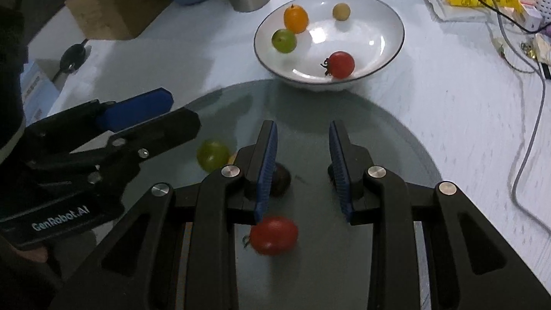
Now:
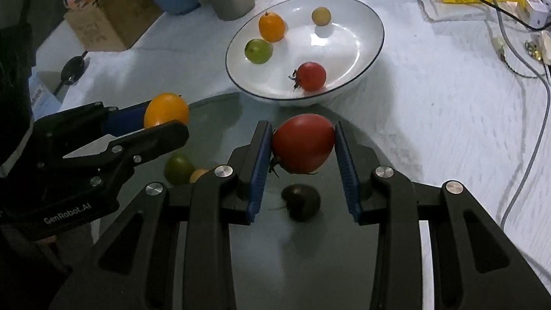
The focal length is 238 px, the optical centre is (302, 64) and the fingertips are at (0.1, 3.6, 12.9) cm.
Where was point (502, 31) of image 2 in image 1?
[503, 32]
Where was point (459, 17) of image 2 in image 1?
[463, 18]
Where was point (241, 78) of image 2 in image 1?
[272, 64]
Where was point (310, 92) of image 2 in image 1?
[340, 79]
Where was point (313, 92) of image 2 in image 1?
[343, 79]
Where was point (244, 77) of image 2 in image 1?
[275, 64]
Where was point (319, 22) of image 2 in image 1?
[339, 17]
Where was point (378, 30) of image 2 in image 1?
[398, 26]
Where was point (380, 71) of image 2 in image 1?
[399, 62]
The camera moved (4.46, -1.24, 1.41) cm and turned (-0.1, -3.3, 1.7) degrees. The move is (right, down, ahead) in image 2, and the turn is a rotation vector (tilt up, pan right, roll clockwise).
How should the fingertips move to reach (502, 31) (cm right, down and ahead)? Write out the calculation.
In image 1: (503, 32)
Lens distortion: too large to triangulate
Depth ≈ 19.5 cm
Right of the camera ≈ 22.6 cm
Down from the camera ≈ -3.7 cm
Offset = (right, down, depth) - fingertips = (22.6, -3.7, 19.5) - (0.1, 3.6, 12.9) = (22.5, -7.3, 6.6) cm
Is that point where the fingertips would close? no
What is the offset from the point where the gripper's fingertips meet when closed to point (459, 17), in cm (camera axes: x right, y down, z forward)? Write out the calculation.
In image 1: (463, 18)
Lens distortion: too large to triangulate
Depth ≈ 25.0 cm
Right of the camera ≈ 19.9 cm
Down from the camera ≈ -6.0 cm
Offset = (right, down, depth) - fingertips = (19.9, -6.0, 25.0) - (0.1, 3.6, 12.9) = (19.8, -9.6, 12.1) cm
Is that point where the fingertips would close? no
